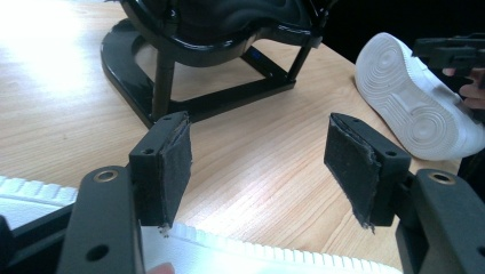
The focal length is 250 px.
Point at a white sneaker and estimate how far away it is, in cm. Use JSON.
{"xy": [424, 113], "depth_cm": 38.4}
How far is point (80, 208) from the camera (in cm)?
6.1
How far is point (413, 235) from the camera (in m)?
0.072
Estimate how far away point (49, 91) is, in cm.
25.7
